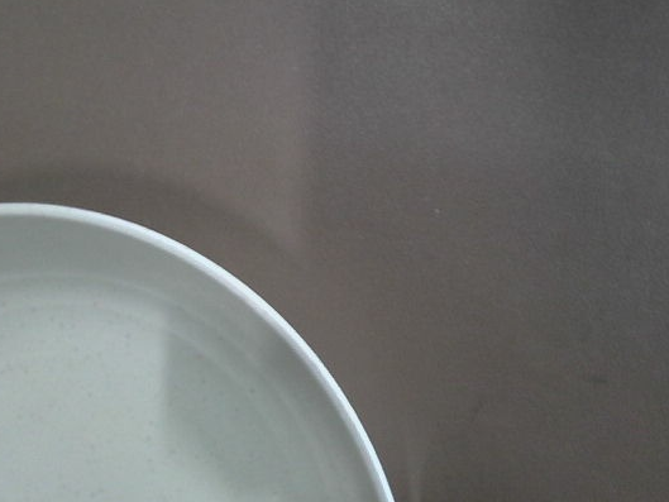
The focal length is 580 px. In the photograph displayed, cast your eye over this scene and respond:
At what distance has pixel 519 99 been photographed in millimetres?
158

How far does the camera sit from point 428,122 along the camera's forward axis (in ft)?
0.526

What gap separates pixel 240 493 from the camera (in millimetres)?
164

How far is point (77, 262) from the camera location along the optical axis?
6.39 inches

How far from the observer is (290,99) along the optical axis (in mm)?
164

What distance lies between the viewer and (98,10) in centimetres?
16.9

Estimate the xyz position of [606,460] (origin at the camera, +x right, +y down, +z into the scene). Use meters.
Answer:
(0.072, 0.056, 0.157)

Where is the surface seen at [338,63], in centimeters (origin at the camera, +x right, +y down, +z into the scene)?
(0.1, -5.2, 16.3)

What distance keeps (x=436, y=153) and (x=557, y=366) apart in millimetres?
66

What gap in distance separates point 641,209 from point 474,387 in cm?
6.5

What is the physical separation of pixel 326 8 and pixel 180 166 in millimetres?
61

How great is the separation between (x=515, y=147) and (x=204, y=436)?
117 millimetres

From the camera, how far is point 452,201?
160mm

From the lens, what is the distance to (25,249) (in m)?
0.161

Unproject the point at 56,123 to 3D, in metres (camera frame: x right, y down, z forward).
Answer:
(-0.082, -0.038, 0.171)

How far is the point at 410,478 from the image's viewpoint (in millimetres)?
162

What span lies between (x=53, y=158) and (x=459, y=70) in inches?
4.72

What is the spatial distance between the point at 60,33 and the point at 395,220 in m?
0.113
